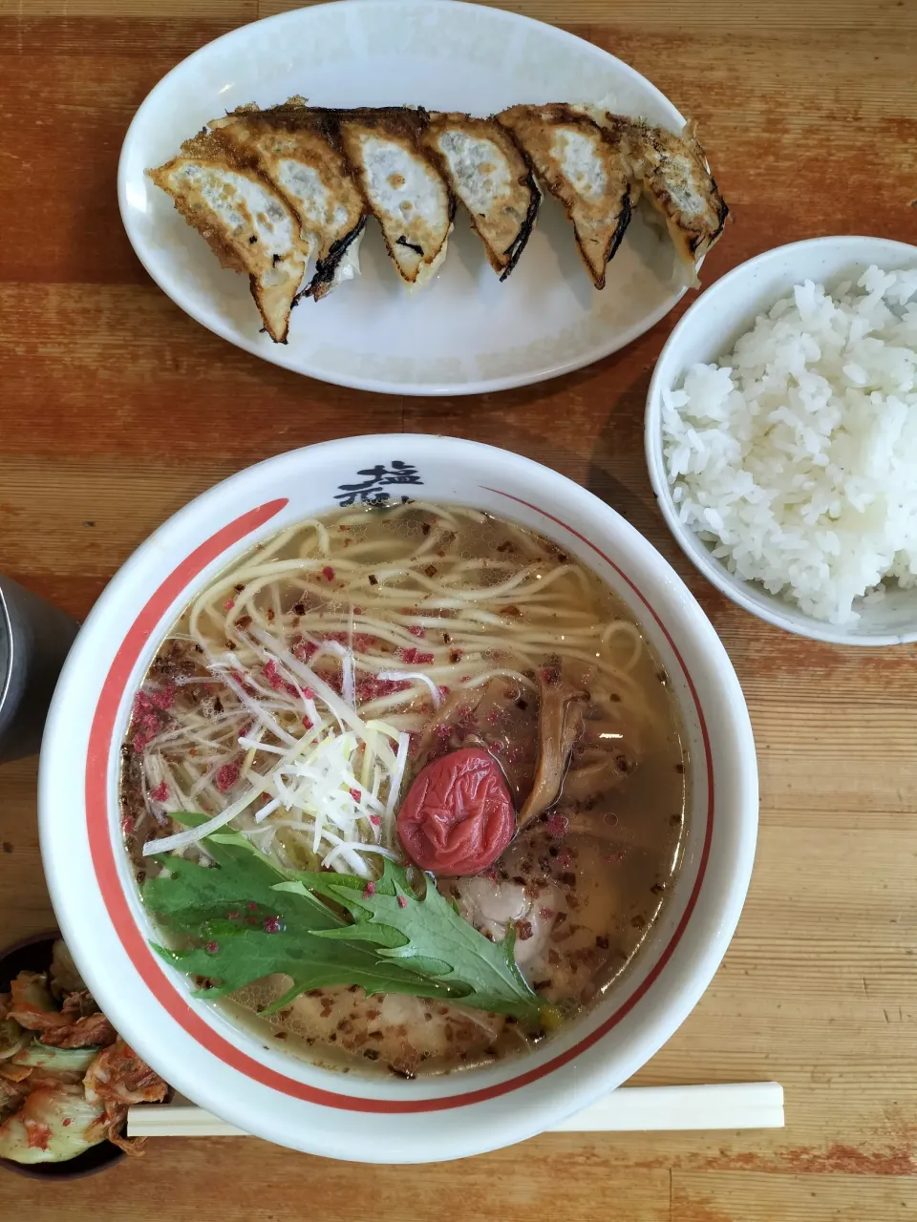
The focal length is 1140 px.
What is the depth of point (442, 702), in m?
0.37
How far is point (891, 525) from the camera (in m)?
0.36
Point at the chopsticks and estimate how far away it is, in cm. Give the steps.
Position in the image: (587, 1121)
Edge pixels: (127, 1126), (782, 1106)
Span in the image = √((782 - 127)² + (1126 - 1106)²) = 655 px
Actual span ≈ 21.3 cm
Depth = focal length × actual span / span in the image = 1140 × 21.3 / 655 = 37.1 cm
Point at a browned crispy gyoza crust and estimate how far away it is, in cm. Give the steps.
Position in the image: (240, 225)
Edge pixels: (183, 144), (288, 327)
Span in the image = √((288 - 183)² + (327 - 144)²) = 211 px
Actual span ≈ 6.9 cm
Depth = focal length × actual span / span in the image = 1140 × 6.9 / 211 = 37.3 cm
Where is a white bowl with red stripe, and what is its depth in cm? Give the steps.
Position in the image: (235, 1050)
Edge pixels: (205, 493), (553, 1123)
Span in the image = √((553 - 205)² + (1123 - 493)²) = 720 px
Actual span ≈ 20.0 cm
Depth = focal length × actual span / span in the image = 1140 × 20.0 / 720 = 31.7 cm
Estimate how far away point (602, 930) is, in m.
0.35
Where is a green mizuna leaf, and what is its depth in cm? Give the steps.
Position in the image: (318, 938)
Edge pixels: (142, 891), (538, 1000)
Span in the image = √((538 - 142)² + (1000 - 891)²) = 411 px
Actual span ≈ 11.9 cm
Depth = focal length × actual span / span in the image = 1140 × 11.9 / 411 = 33.0 cm
